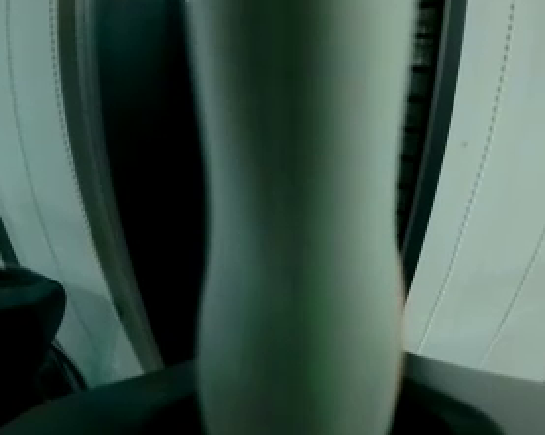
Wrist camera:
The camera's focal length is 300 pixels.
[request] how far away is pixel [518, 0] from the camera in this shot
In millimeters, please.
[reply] 116
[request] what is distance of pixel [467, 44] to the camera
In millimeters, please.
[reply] 136
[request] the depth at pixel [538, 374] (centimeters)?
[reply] 26.1
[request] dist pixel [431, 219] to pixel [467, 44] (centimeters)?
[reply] 11.7
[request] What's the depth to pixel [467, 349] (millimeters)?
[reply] 247
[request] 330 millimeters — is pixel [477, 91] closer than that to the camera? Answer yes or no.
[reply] yes
